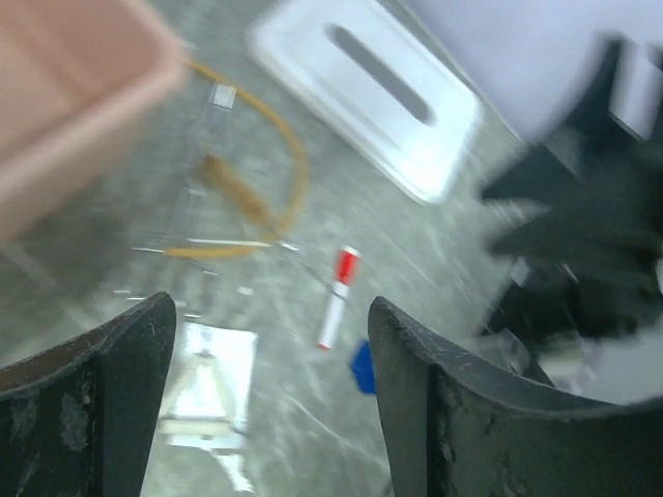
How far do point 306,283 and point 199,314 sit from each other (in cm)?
11.0

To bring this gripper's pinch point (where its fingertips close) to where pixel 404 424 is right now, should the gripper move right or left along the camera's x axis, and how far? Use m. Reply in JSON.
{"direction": "right", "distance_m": 0.037}

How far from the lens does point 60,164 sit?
23.0 centimetres

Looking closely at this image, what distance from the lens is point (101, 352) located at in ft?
0.288

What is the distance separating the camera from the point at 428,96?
0.595 metres

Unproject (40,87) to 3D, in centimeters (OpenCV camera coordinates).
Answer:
(-25.1, -14.0, 36.2)

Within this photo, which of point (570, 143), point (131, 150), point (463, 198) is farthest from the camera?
point (463, 198)

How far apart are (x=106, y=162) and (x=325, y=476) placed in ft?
1.081

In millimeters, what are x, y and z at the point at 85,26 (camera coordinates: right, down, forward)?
(-179, -162, 308)

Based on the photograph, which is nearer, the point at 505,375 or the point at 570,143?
the point at 505,375

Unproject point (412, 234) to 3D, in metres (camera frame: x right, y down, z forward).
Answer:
(0.092, -0.016, 0.528)

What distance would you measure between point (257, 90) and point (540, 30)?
16.51 inches

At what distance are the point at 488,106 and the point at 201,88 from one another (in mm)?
432

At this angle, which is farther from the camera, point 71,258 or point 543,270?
point 543,270

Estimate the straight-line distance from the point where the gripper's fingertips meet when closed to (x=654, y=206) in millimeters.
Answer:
192

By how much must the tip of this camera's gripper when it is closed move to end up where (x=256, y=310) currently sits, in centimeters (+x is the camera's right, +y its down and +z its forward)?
(-4.9, 3.8, 25.8)

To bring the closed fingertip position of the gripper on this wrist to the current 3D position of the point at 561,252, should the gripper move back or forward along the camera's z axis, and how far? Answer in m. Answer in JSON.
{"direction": "forward", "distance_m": 0.100}

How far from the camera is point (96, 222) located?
0.357m

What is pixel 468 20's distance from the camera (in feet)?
2.237

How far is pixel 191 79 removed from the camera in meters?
0.444

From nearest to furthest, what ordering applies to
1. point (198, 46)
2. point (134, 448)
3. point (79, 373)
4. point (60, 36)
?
point (79, 373), point (134, 448), point (60, 36), point (198, 46)

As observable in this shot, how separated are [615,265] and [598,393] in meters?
0.441

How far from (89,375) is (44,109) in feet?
1.215

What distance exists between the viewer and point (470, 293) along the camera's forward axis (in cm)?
54.6

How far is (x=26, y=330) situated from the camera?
0.309 m

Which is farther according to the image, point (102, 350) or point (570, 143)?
point (570, 143)

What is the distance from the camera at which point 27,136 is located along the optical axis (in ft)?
1.132
